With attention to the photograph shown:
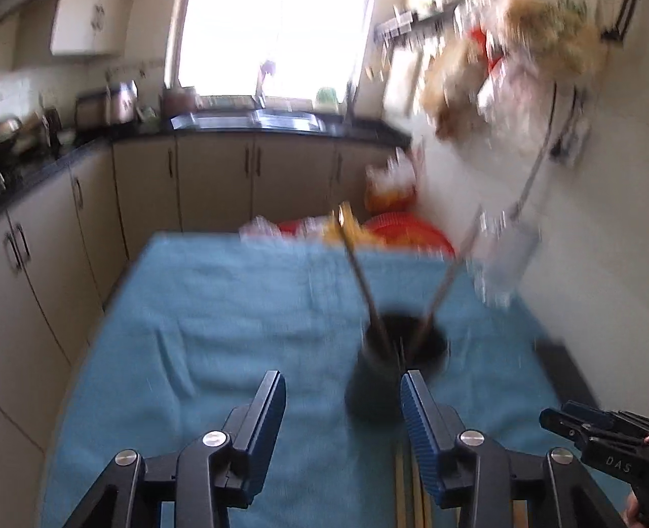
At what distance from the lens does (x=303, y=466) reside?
0.240 metres

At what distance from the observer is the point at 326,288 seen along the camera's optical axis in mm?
475

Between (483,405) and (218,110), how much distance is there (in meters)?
1.936

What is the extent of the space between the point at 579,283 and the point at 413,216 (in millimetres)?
871

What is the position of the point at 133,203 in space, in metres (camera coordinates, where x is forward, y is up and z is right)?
(1.360, 0.333, -0.975)

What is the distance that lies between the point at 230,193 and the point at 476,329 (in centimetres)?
128.5

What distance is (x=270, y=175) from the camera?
4.614ft

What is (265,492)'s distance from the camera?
212 mm

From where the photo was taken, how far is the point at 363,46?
152.1 cm

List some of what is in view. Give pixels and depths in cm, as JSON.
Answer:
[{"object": "black holder", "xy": [387, 366], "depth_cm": 23.9}, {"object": "blue cloth", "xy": [225, 305], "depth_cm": 40.8}]

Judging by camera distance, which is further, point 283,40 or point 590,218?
point 283,40

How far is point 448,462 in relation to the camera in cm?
6.2

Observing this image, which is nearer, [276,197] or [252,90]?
[276,197]

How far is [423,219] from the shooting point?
1.224 m

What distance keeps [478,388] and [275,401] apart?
1.123 feet

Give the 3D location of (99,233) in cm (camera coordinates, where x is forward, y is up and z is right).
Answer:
(118.5, 17.4, -105.9)

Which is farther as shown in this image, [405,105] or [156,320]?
[405,105]

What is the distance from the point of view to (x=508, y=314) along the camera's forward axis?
486 millimetres
